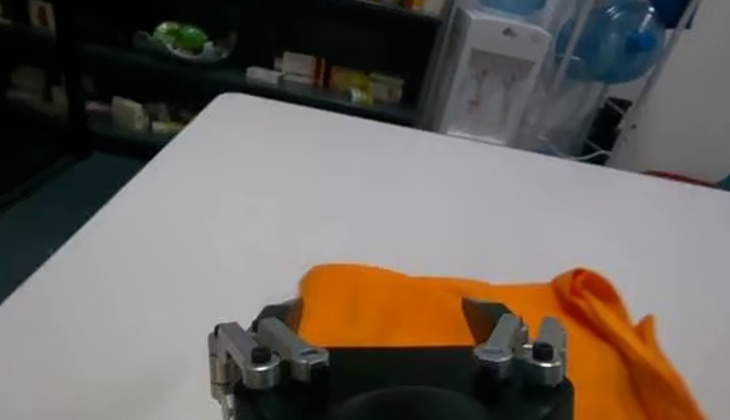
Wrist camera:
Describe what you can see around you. My gripper is over a white table with a rumpled orange cloth lying on it. Behind the table are dark shelves holding various small items, and to their right is a whitish appliance near a large blue water bottle.
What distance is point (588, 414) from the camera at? About 253 mm.
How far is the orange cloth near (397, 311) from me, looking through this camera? About 304 mm.
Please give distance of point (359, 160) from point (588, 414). About 354 mm.
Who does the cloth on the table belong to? I can't tell from the photo who owns the cloth.
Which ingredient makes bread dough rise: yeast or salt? Yeast.
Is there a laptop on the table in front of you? No, I don't see a laptop on the table.
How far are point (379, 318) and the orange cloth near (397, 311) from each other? About 16 mm.
